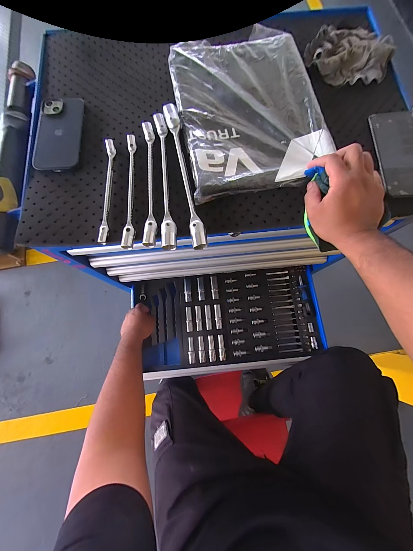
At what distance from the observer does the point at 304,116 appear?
0.364 metres

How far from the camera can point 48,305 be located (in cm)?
129.2

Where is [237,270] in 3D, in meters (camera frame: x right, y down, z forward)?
(0.104, -0.017, 0.719)

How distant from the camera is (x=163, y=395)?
2.029 ft

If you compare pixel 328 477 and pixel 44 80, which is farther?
pixel 44 80

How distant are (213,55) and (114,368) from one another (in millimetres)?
622

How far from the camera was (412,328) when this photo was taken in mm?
224

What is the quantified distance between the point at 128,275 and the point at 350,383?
23.00 inches

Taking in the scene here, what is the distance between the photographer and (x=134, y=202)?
1.148ft

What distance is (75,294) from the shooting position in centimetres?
130.6

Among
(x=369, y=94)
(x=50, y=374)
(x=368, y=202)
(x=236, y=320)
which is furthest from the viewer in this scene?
(x=50, y=374)

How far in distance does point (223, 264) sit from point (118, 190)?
413mm

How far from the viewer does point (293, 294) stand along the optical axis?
27.93 inches

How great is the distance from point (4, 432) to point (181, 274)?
1.393 metres

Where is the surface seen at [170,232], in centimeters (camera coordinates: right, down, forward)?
(-5.3, -6.3, 31.8)

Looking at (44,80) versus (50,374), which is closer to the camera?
(44,80)

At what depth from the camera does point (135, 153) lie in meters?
0.368

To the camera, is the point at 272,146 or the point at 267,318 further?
the point at 267,318

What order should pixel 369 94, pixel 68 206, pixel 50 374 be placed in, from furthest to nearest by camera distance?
pixel 50 374 > pixel 369 94 > pixel 68 206

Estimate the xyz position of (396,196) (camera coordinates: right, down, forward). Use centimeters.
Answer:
(29.6, -12.4, 33.6)

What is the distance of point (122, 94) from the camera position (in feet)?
1.339

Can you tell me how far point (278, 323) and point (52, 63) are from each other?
2.701ft

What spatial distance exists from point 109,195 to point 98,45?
1.133 ft
